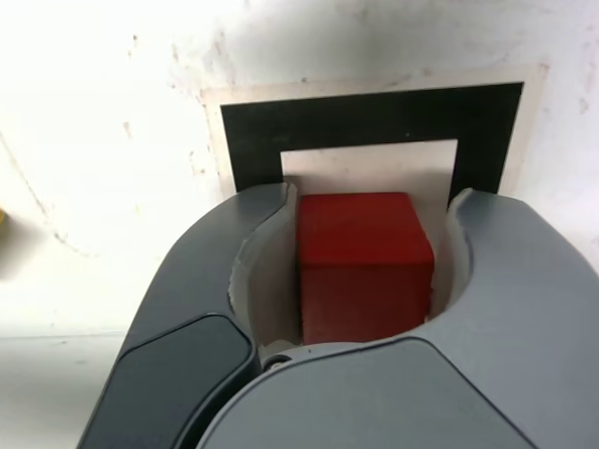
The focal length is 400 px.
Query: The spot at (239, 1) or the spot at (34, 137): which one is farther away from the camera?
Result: The spot at (34, 137)
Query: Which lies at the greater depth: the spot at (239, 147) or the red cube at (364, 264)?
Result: The spot at (239, 147)
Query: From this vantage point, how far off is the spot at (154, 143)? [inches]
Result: 5.4 inches
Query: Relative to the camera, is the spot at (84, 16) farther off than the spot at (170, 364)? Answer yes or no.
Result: Yes
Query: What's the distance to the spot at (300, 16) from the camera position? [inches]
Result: 4.5 inches
